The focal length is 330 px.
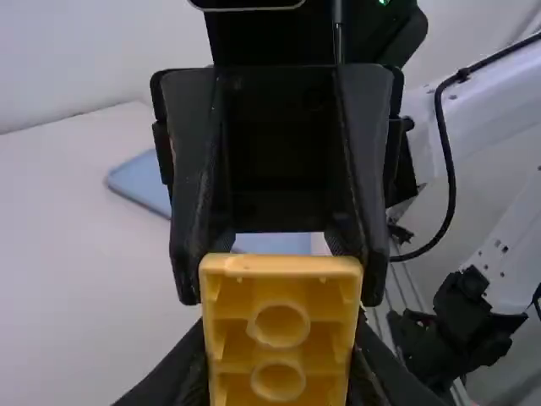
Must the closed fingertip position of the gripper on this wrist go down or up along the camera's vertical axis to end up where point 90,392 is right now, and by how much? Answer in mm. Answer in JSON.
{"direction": "down", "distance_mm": 128}

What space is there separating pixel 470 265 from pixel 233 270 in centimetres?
40.6

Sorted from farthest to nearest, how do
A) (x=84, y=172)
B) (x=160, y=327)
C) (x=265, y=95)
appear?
(x=84, y=172) → (x=160, y=327) → (x=265, y=95)

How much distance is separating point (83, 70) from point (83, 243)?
16.18 inches

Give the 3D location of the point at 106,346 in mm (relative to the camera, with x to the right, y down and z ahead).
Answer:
(-170, 139, 324)

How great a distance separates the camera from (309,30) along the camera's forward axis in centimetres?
13.1

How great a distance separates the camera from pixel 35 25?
1.621 ft

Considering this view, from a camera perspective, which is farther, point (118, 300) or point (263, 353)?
point (118, 300)

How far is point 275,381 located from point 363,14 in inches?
7.35

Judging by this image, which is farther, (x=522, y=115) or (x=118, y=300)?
(x=118, y=300)

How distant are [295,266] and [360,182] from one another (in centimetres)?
2.5

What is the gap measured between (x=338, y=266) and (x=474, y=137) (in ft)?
0.795

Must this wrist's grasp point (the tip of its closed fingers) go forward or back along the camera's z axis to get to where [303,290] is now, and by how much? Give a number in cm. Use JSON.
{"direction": "back", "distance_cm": 2.9}

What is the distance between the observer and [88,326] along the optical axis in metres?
0.331

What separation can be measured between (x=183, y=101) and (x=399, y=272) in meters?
0.735

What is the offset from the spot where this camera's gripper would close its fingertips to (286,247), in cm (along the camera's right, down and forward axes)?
(1.7, 4.6, 55.0)

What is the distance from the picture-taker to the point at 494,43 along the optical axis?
835 mm

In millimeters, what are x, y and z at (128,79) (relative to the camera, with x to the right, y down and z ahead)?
(-371, -313, 812)

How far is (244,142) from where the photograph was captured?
13.0 cm

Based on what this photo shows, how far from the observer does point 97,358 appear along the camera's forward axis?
31.1cm

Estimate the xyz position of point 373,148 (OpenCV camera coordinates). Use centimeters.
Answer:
(2.4, -1.4, 8.2)

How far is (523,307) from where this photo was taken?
36.5 centimetres

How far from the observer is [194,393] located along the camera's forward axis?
6.5 centimetres

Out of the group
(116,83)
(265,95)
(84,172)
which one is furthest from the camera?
(116,83)

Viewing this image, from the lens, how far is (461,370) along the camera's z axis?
0.409m

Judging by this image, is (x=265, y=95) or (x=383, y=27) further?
(x=383, y=27)

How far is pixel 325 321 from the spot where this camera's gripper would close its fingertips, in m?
0.030
